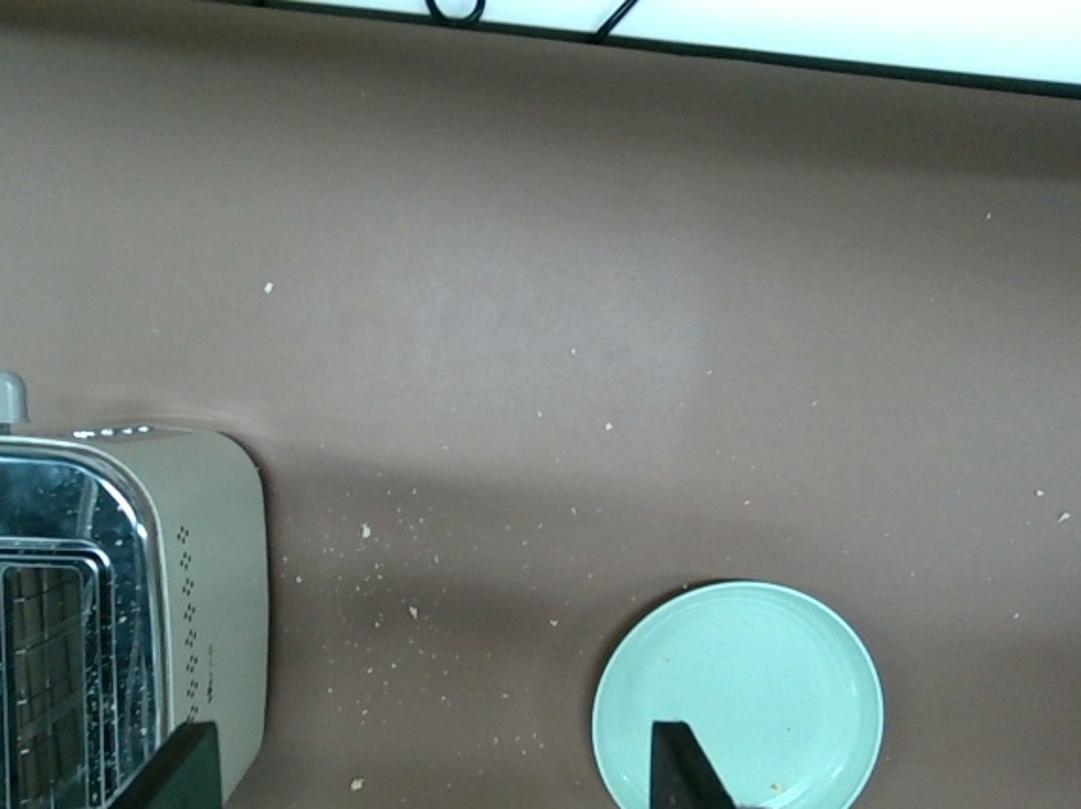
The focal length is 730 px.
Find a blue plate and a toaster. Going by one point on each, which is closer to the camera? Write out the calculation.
Blue plate: pixel (751, 660), depth ~ 50.9 cm
Toaster: pixel (48, 608), depth ~ 36.2 cm
Depths: 36.2 < 50.9
Answer: toaster
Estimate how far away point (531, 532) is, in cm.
50.7
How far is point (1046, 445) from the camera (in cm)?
50.2
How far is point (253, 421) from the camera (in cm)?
50.0
